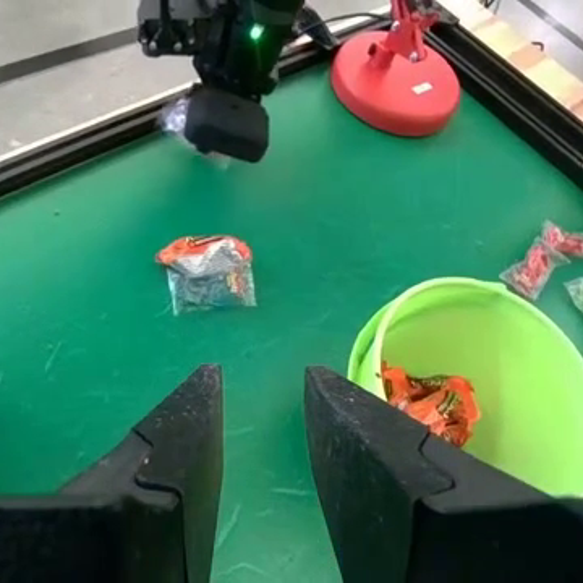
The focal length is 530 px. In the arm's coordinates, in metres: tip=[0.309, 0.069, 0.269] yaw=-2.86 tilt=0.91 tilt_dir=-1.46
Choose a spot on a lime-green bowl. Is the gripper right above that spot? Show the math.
Lime-green bowl: at (538, 350)
Spot straight below the gripper: (146, 537)
Error right in the picture ~ 0.240 m
Error up in the picture ~ 0.106 m
Picture right, in the arm's axes = (cos(yaw), sin(yaw)) = (cos(-2.86), sin(-2.86)) = (-0.961, -0.278)
Picture up, in the arm's axes = (-sin(yaw), cos(yaw)) = (0.278, -0.961)
Move = error right * picture right + error up * picture up = 0.240 * (-0.961, -0.278) + 0.106 * (0.278, -0.961) = (-0.201, -0.169) m
Target = tip + move = (0.309, 0.069) + (-0.201, -0.169) = (0.108, -0.100) m
Distance to move = sqrt((-0.201)**2 + (-0.169)**2) = 0.263 m
Lined up (within 0.02 m)? 0.263 >= 0.02, so no
